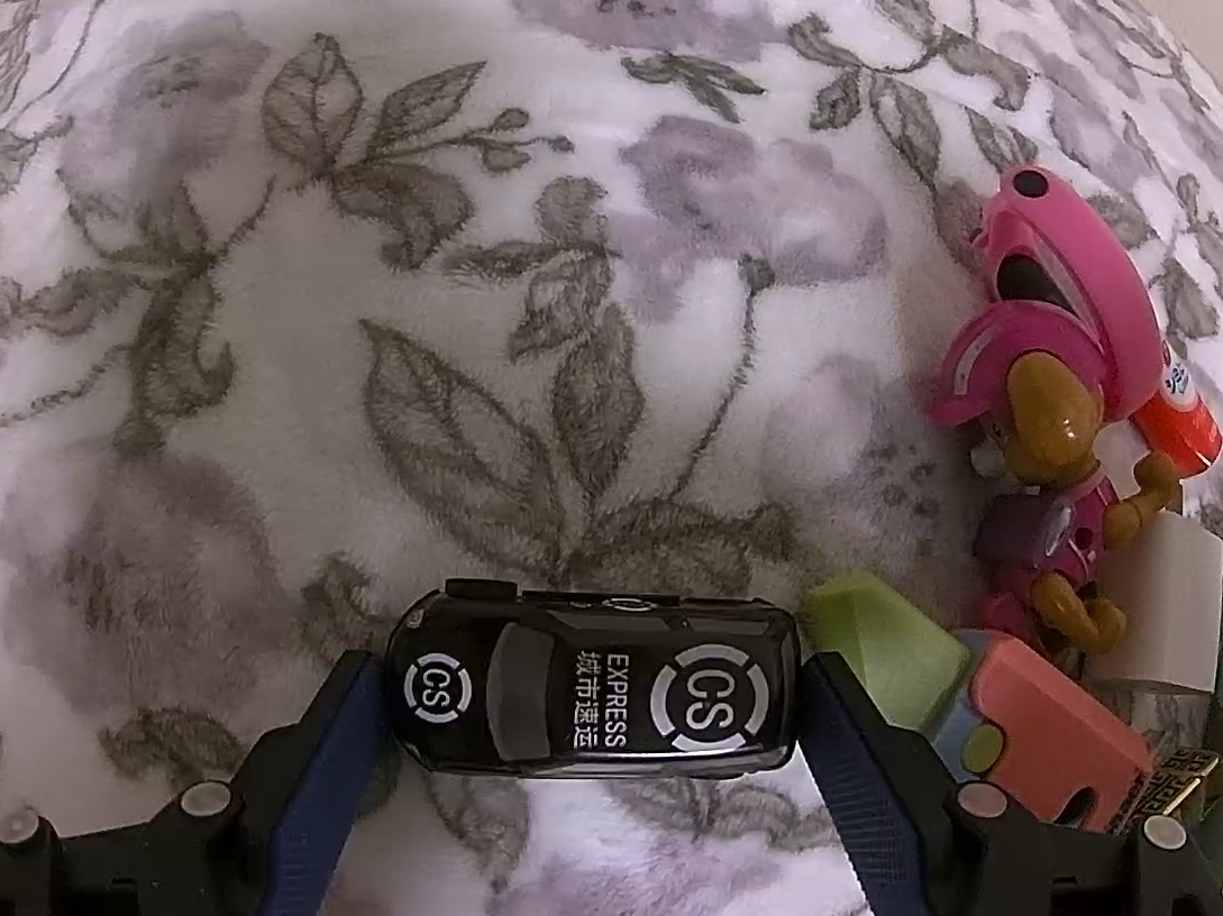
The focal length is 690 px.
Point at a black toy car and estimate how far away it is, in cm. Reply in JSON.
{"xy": [590, 694], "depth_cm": 10.1}
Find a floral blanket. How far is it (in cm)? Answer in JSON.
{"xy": [366, 273], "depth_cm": 13.4}
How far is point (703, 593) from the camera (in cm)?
13.1
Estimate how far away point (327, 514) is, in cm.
12.4
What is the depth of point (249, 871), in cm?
6.4
